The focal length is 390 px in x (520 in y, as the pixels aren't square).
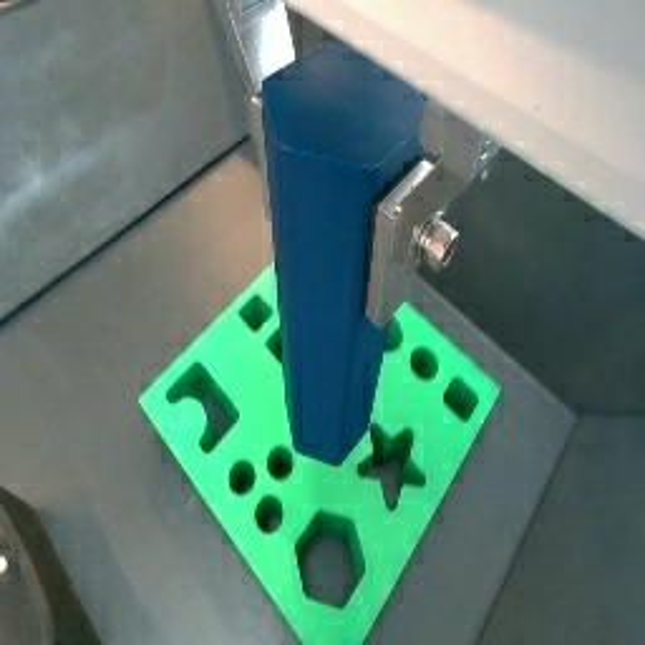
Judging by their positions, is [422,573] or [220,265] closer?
[422,573]

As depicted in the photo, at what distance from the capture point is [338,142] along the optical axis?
113 mm

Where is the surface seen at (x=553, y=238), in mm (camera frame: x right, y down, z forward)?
(217, -58, 356)

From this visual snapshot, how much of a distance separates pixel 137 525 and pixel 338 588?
181mm

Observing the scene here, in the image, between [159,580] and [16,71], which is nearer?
[159,580]

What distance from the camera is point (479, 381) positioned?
36.0 cm

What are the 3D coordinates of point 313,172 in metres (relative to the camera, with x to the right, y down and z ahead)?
(0.000, -0.032, 0.112)

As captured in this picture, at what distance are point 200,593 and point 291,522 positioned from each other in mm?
96

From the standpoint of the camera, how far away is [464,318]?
45.0 centimetres

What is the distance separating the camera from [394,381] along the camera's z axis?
35.6cm

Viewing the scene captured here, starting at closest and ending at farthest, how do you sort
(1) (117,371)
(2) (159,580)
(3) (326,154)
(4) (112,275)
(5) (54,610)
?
(3) (326,154), (5) (54,610), (2) (159,580), (1) (117,371), (4) (112,275)

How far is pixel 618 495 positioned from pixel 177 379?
380 millimetres

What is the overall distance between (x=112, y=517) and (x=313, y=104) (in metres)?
0.339

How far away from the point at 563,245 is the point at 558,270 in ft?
0.066

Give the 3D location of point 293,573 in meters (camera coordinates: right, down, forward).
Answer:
(-0.016, 0.138, 0.286)

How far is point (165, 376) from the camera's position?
1.153ft

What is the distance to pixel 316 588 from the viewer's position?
32.7 cm

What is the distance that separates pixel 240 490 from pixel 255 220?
0.266 meters

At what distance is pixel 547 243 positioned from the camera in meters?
0.360

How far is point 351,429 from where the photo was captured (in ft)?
0.627

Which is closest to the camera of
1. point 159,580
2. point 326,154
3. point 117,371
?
point 326,154

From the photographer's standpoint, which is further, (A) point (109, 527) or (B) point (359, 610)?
(A) point (109, 527)

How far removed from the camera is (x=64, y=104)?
0.455 m
